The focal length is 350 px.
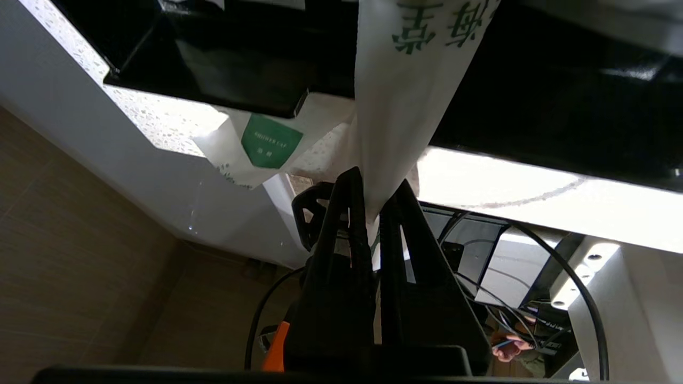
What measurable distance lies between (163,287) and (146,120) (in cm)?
170.8

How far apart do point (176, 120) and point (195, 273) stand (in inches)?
71.17

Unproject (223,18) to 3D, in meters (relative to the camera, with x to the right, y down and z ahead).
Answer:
(-0.050, -0.075, 0.146)

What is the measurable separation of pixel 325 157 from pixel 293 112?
0.12 meters

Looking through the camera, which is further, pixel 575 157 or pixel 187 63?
pixel 187 63

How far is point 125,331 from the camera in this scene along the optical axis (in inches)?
60.41

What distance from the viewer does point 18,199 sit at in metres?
1.03

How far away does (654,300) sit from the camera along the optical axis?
0.28 metres

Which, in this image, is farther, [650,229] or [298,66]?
[650,229]

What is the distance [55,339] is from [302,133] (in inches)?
60.63

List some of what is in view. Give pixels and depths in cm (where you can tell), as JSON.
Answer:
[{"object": "small white packet", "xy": [266, 141], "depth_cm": 18.2}, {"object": "long white sachet", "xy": [406, 106]}]

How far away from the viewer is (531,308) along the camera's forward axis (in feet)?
1.39

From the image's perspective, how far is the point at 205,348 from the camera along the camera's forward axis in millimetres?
1670

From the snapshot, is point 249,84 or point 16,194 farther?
point 16,194

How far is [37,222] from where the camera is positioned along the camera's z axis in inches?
42.84

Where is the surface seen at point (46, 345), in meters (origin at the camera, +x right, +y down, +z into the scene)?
(-1.024, 0.518, 1.196)

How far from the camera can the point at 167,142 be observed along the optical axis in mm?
282

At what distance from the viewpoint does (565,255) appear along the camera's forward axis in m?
0.35
